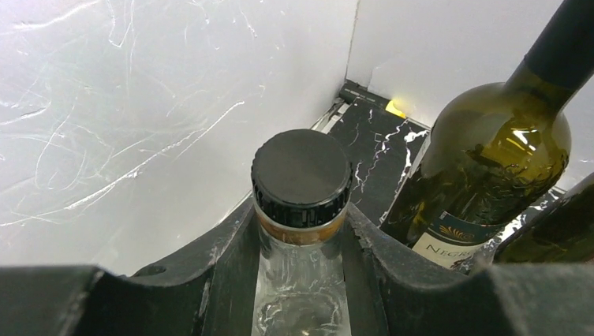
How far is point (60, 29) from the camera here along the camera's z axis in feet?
0.508

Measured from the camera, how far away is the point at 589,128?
361 mm

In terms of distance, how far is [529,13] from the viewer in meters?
0.327

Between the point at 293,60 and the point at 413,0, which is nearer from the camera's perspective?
the point at 293,60

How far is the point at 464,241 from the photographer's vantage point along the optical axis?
8.81 inches

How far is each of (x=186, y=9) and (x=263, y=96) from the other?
0.436 feet

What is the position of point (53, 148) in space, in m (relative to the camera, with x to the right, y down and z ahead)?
(-0.127, -0.010, 0.180)

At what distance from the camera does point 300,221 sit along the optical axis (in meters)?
0.106

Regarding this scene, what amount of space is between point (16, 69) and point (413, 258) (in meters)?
0.176

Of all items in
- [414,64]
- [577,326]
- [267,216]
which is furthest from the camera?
[414,64]

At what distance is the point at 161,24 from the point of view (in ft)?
0.648

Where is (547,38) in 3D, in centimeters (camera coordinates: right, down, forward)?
(10.7, -5.6, 14.2)

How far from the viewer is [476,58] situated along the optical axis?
383mm

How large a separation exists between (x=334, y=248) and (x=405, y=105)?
15.30 inches

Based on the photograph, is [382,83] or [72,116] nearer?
[72,116]

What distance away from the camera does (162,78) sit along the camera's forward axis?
0.218 metres

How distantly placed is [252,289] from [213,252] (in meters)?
0.032

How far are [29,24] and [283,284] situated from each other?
15.7cm

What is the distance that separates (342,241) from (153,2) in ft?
0.536

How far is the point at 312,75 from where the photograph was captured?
1.332ft

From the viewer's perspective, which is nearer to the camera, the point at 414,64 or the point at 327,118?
the point at 414,64

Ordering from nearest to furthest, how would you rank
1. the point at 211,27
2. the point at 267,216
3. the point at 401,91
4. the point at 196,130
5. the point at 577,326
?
the point at 577,326 → the point at 267,216 → the point at 211,27 → the point at 196,130 → the point at 401,91

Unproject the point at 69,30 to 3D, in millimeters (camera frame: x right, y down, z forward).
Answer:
(-105, -63, 158)
